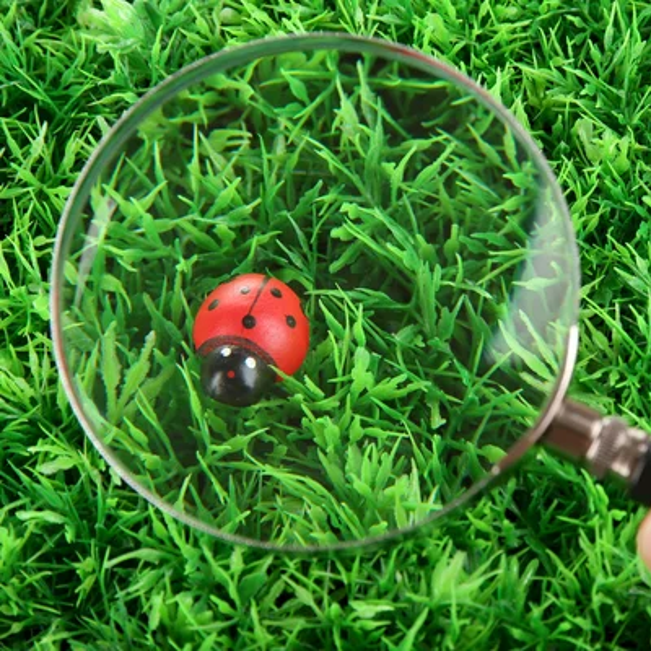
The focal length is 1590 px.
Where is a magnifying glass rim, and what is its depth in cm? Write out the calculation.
Pixel: (207, 72)
Edges: (124, 116), (524, 453)
Apparent span = sqrt((524 - 124)^2 + (453 - 116)^2) = 523 px
True span ≈ 8.9 cm
Distance = focal length * true span / apparent span = 1590 * 8.9 / 523 = 27.1 cm
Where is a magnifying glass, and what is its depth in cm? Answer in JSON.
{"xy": [344, 308], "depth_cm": 30.2}
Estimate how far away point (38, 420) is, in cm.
30.3
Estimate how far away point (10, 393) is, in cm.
30.4
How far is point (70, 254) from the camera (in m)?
0.27
